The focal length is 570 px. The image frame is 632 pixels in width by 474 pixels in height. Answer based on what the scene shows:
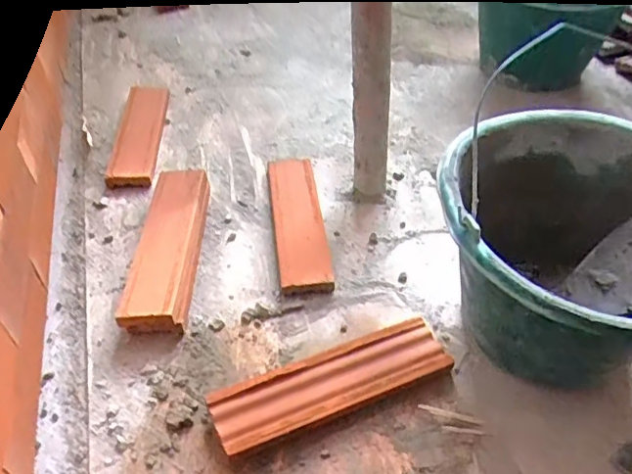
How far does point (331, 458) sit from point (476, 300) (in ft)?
0.624

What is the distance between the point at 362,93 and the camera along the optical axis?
24.22 inches

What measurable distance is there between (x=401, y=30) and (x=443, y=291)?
550 mm

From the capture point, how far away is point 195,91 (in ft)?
2.954

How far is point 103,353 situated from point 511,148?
1.501 feet

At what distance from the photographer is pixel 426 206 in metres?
0.713

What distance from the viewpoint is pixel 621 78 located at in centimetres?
78.9

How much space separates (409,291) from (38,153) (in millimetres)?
478

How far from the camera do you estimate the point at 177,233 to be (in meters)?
0.637

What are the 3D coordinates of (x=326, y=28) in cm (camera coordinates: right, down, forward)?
(1.7, -34.5, 94.9)

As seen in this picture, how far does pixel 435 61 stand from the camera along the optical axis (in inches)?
35.40

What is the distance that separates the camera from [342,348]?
54.7 centimetres

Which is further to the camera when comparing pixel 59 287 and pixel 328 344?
pixel 59 287

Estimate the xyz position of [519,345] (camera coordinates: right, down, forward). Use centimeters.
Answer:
(17.3, 9.2, 48.7)

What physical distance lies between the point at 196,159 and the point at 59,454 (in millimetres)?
417

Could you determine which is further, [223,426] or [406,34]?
[406,34]

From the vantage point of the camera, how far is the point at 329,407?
504 millimetres

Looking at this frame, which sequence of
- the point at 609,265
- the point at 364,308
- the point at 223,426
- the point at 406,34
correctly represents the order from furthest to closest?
the point at 406,34 > the point at 364,308 > the point at 609,265 > the point at 223,426

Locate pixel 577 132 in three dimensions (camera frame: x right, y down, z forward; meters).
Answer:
(0.249, -0.099, 0.544)

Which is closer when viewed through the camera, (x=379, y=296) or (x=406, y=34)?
(x=379, y=296)

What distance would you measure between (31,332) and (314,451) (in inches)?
11.82

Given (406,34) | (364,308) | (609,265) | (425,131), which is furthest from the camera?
(406,34)

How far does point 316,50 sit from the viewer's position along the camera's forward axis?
980 mm
